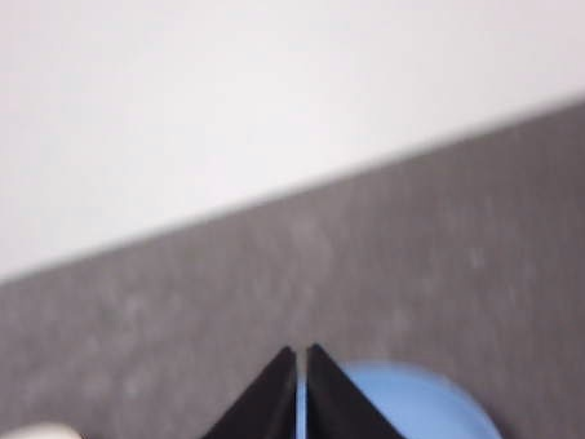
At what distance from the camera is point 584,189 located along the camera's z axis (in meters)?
0.52

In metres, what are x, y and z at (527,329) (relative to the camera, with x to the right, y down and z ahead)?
(0.160, 0.075, 0.395)

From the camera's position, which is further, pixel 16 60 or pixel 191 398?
pixel 16 60

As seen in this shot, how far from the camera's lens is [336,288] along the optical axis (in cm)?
54.4

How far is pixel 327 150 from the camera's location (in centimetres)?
78.4

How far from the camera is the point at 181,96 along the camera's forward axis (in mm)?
788

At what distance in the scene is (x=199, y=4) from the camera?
2.383ft

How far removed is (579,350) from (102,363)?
0.45 metres

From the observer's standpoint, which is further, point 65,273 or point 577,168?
point 65,273

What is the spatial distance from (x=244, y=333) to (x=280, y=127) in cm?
33.6

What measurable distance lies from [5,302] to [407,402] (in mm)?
762

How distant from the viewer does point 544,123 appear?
0.68 m

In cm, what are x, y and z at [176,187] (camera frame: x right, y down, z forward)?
(-17.1, -4.7, 85.9)

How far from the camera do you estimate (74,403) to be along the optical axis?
556mm

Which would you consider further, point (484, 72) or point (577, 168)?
point (484, 72)

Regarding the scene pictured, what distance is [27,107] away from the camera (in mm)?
833

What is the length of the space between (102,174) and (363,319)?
0.54 metres

